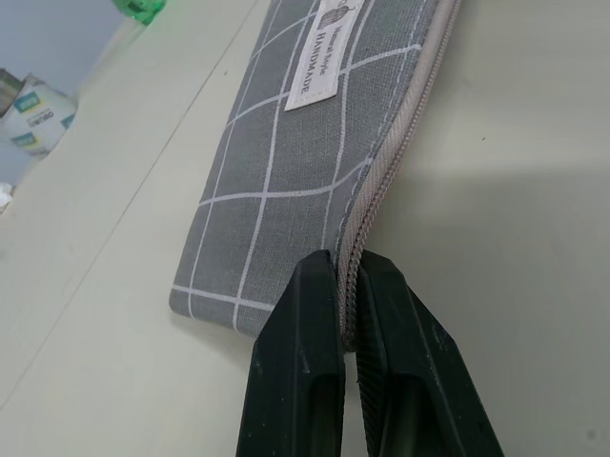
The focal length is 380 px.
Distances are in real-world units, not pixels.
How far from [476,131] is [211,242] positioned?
0.105m

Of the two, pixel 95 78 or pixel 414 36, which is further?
pixel 95 78

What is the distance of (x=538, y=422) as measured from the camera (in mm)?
76

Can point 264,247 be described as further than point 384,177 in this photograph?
Yes

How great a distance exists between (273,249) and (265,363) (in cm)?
6.2

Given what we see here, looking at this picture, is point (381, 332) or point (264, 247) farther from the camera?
point (264, 247)

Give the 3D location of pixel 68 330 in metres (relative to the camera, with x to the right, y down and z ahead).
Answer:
(-0.146, 0.061, 0.230)

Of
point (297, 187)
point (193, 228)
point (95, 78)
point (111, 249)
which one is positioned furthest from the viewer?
point (95, 78)

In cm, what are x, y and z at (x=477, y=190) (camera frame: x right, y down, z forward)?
(4.9, -1.2, 10.6)

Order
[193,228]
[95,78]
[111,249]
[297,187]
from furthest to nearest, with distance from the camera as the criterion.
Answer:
[95,78] → [111,249] → [193,228] → [297,187]

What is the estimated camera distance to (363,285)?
76 mm

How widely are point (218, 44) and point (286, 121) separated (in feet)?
0.617

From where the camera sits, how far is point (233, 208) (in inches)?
5.85

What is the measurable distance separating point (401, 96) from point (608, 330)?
7.2cm

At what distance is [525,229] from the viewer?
9.5 centimetres

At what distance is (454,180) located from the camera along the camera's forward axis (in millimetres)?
110

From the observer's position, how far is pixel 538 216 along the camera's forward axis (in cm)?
9.5

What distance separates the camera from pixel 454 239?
0.103m

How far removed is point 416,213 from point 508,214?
0.080ft

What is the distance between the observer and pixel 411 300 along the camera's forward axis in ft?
0.237

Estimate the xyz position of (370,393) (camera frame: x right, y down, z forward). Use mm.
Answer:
(12, 30, 69)

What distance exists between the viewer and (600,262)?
83 millimetres
